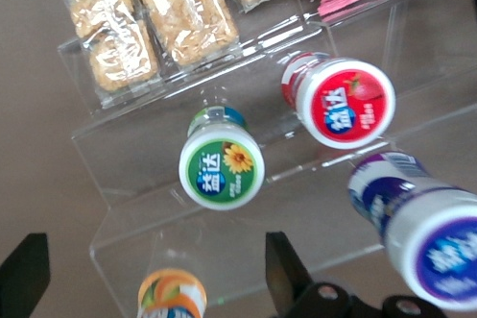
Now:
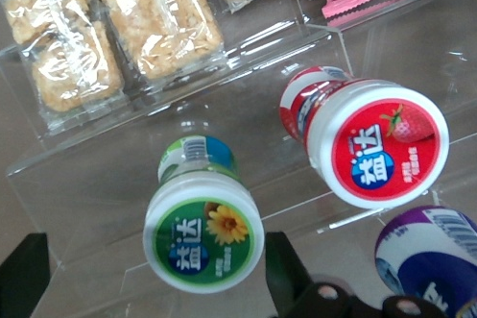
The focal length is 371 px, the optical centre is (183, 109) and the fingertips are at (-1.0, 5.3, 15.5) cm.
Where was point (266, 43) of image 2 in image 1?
[273, 36]
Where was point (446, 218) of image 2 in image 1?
[397, 157]
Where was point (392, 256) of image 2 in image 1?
[357, 185]
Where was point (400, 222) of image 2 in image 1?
[365, 162]
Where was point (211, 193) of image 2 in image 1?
[226, 135]
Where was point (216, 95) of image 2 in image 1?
[232, 75]
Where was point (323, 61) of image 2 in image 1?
[316, 48]
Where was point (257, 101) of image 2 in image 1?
[264, 80]
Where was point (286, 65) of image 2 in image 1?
[288, 53]
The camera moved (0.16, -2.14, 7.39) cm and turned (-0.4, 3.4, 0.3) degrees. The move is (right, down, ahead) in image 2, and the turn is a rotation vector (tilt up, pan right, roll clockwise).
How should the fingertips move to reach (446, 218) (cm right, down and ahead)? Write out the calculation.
Same point in image 1: (397, 157)
Lens distortion: small
Without the rotation = (397, 157) rotated by (0.4, -3.4, -0.3) degrees = (369, 152)
Parallax in x = 369 − 446 = -77 px
Pixels from centre = 369 − 183 = 186 px
Depth = (focal length × move right − pixels from centre × move ahead) / parallax = (371 × 0.16 − 186 × 7.39) / (-77) = (59.36 − 1374.54) / (-77) = -1315.18 / (-77) = 17.1 cm
Right of the camera ≈ 12.3 cm
Down from the camera ≈ 5.1 cm
From the fingertips = (right, down, depth) − fingertips = (12.3, 5.1, 17.1) − (-1.0, 5.3, 15.5) = (13.3, -0.2, 1.6) cm
Between the fingers? no
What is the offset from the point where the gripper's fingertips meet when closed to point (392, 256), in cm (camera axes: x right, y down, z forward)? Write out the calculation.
Same point in image 1: (357, 185)
Lens distortion: small
Without the rotation = (357, 185) rotated by (0.4, -3.4, -0.3) degrees = (331, 180)
Parallax in y = 180 − 256 = -76 px
Pixels from centre = 180 − 109 = 71 px
Depth = (focal length × move down − pixels from centre × move ahead) / parallax = (371 × (-2.14) − 71 × 7.39) / (-76) = (-793.94 − 524.69) / (-76) = -1318.63 / (-76) = 17.4 cm
Right of the camera = (x − centre x) × depth / focal length = (392 − 183) × 17.4 / 371 = 9.8 cm
Down from the camera = (y − centre y) × depth / focal length = (256 − 109) × 17.4 / 371 = 6.9 cm
From the fingertips = (right, down, depth) − fingertips = (9.8, 6.9, 17.4) − (-1.0, 5.3, 15.5) = (10.8, 1.6, 1.9) cm
Between the fingers? no
